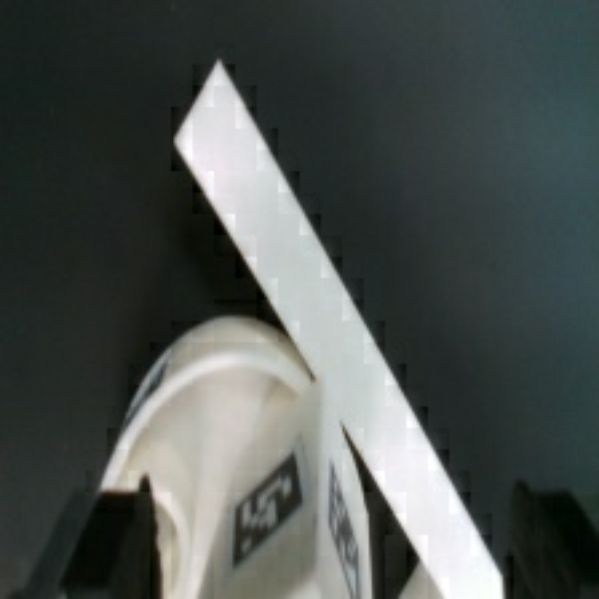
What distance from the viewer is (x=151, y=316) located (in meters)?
0.162

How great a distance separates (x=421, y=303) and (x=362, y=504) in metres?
0.059

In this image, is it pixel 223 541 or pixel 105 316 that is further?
pixel 105 316

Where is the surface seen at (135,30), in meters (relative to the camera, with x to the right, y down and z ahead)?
(-0.060, -0.053, 0.151)

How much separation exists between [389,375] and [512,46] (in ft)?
0.324

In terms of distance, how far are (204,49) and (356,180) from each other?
0.065 meters

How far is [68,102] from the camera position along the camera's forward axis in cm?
14.9

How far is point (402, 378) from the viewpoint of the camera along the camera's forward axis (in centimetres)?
18.7

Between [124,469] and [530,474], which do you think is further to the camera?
[530,474]

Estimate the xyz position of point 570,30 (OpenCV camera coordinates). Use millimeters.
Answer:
(116, -65, 184)

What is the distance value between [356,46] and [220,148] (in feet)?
0.216

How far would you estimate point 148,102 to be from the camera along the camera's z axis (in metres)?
0.154

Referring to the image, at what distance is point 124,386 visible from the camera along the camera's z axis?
16.3 cm

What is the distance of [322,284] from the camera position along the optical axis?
14.3cm

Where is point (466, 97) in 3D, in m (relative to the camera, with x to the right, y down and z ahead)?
(0.068, -0.047, 0.178)

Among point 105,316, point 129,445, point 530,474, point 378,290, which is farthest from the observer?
point 530,474

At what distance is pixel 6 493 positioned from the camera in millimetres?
159

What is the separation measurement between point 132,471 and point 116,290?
1.59 inches

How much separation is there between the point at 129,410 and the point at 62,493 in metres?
0.033

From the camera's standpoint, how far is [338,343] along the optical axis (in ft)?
0.480

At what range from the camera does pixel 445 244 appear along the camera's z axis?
18.3 cm

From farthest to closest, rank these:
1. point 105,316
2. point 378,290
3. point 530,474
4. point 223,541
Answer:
point 530,474
point 378,290
point 105,316
point 223,541
